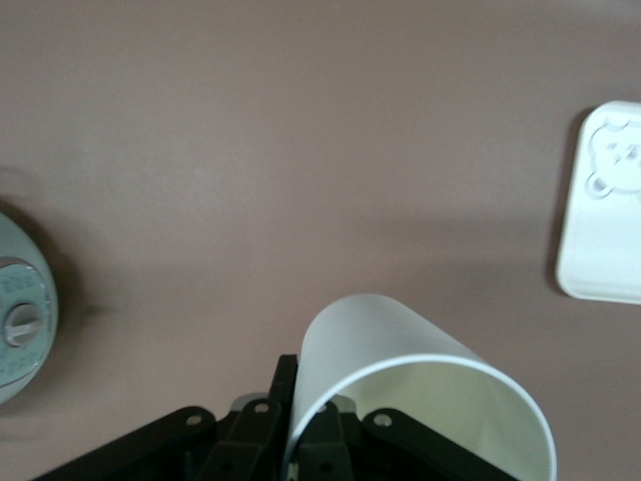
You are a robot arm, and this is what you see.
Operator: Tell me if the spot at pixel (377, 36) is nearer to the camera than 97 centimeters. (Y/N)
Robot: Y.
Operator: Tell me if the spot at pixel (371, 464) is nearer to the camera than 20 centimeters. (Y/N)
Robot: Y.
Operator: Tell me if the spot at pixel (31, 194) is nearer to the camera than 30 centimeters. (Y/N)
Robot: N.
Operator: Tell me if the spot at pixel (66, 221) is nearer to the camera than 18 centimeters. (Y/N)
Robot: N.
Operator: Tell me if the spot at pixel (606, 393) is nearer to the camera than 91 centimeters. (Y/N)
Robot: Y.
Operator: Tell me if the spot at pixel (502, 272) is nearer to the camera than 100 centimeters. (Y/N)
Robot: Y.
